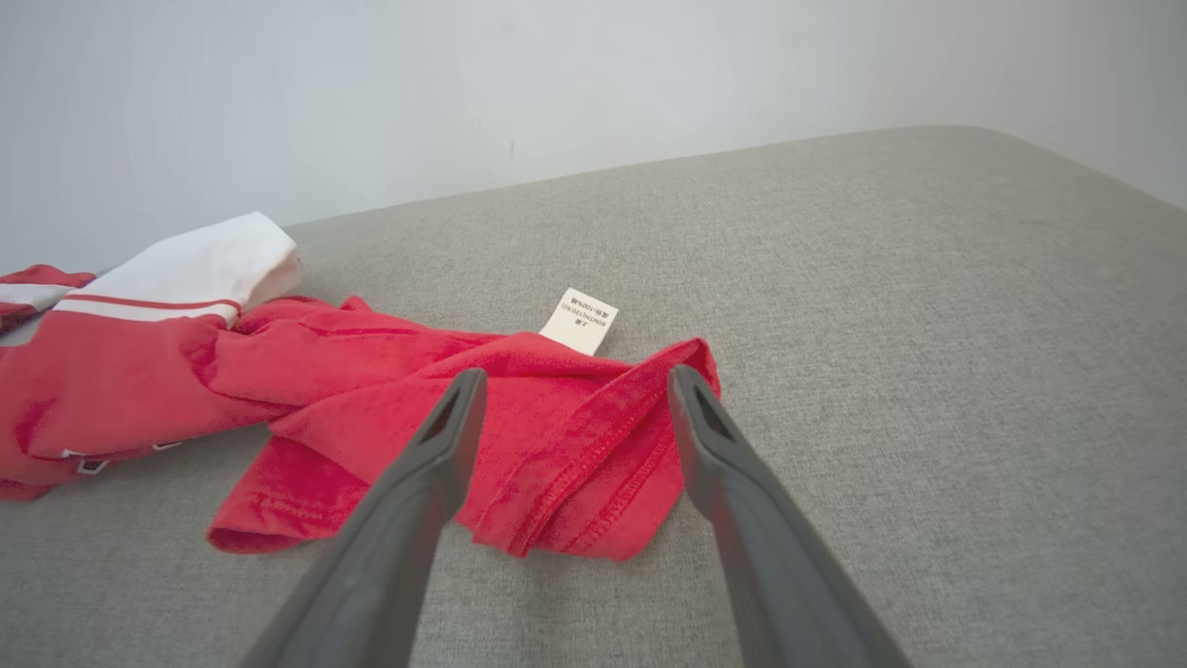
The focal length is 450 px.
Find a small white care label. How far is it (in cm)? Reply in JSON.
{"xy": [582, 316], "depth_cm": 20.1}
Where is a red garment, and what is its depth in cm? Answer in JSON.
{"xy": [323, 369], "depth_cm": 17.5}
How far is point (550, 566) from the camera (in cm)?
15.6
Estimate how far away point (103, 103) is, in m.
0.556
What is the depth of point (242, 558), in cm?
17.5
